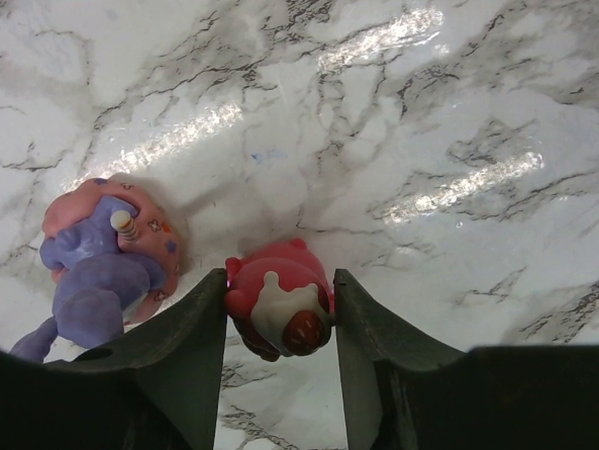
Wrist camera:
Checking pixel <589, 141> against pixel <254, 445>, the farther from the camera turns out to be pixel <254, 445>.
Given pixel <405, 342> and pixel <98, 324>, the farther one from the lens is pixel <98, 324>.
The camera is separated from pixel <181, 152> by 17.3 centimetres.
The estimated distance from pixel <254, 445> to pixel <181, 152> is 15.5 centimetres.
